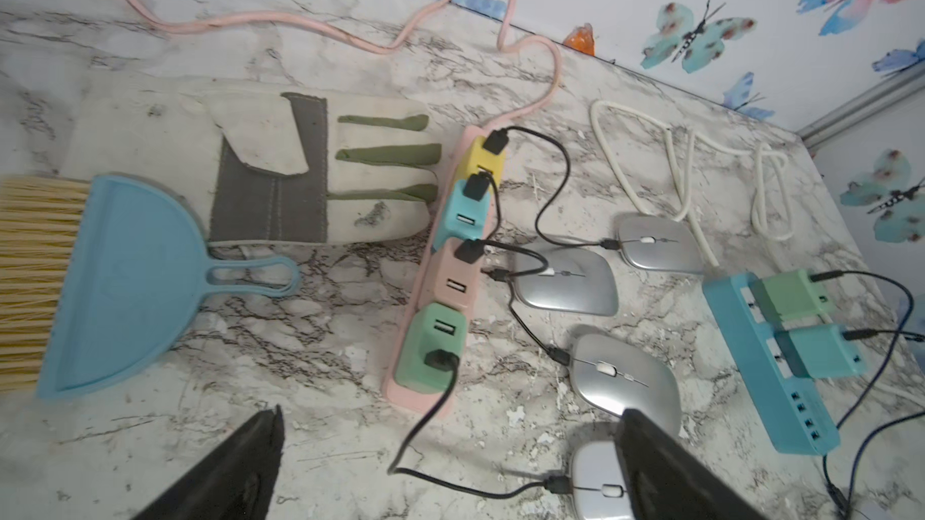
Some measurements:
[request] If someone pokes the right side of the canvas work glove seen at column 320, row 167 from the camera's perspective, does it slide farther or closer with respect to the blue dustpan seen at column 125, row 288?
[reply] closer
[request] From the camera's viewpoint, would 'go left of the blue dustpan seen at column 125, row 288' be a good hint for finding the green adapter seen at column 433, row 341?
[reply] no
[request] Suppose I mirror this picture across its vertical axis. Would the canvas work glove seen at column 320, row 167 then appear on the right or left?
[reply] right
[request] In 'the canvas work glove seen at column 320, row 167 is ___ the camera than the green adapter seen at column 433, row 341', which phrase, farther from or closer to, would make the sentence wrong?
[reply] closer to
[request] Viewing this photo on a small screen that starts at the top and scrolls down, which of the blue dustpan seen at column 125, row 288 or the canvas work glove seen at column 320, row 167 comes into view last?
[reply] the blue dustpan
